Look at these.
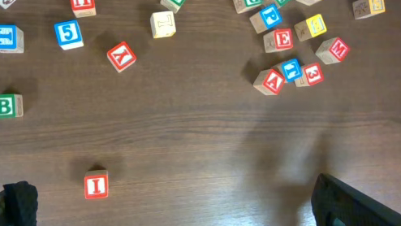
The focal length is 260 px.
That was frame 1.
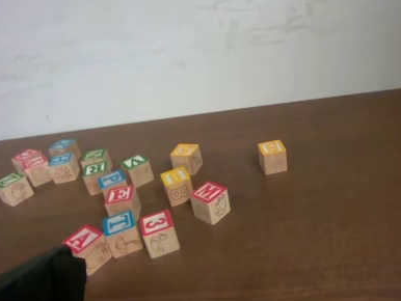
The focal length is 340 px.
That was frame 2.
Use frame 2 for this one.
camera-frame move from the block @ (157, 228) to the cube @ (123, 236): 3 cm left, 1 cm down and 0 cm forward
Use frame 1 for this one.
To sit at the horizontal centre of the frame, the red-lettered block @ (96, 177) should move right.
